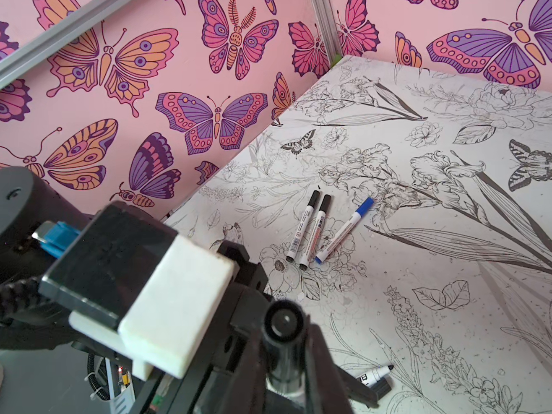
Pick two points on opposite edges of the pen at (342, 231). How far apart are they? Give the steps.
Actual size ~ 13.8 cm
Edge pixels: (316, 262), (372, 199)
Size in pixels = sqrt((372 - 316)**2 + (262 - 199)**2) = 84 px
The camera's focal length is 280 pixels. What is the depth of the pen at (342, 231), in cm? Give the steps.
Distance from the camera = focal length * actual size / size in pixels = 280 * 13.8 / 84 = 46.0 cm
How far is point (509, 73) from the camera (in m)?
0.53
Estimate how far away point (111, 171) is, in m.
0.65
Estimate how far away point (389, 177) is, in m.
0.51
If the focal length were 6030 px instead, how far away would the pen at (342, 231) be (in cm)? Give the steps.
Distance from the camera = focal length * actual size / size in pixels = 6030 * 13.8 / 84 = 990.6 cm
